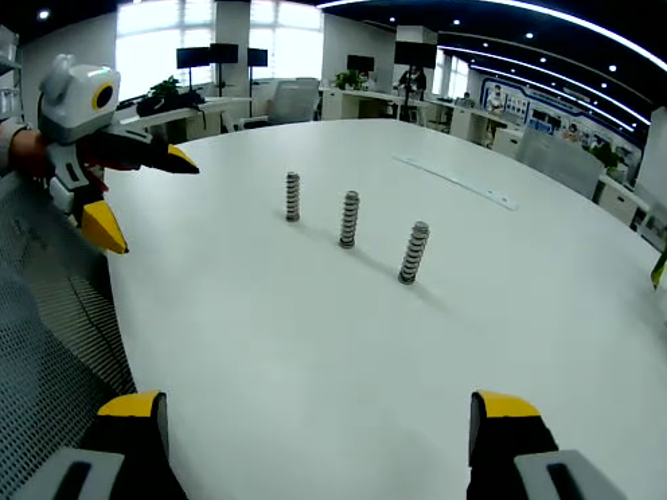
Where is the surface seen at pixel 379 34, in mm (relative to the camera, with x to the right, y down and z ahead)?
(1159, -5118, 5177)

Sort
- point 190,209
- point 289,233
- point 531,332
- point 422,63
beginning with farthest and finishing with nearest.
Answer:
point 422,63, point 190,209, point 289,233, point 531,332

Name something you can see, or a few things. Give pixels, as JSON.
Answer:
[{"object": "grey mesh chair", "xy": [7, 336]}]

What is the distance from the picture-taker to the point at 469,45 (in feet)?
16.323

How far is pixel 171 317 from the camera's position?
197 millimetres

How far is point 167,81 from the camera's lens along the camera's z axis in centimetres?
214.8

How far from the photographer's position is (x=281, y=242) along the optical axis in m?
0.295

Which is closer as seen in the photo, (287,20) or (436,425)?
(436,425)

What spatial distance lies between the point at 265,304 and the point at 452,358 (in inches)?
6.05

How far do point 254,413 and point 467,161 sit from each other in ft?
2.479

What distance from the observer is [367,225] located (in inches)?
13.38

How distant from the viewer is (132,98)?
297.8 cm

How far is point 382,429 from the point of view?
143 millimetres

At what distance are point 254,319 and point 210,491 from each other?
133 millimetres

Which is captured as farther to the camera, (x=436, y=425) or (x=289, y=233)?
(x=289, y=233)

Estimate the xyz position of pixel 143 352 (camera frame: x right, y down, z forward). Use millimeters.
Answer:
(-141, 75, 165)

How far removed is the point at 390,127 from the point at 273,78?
449.7cm

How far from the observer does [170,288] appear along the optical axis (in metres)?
0.224
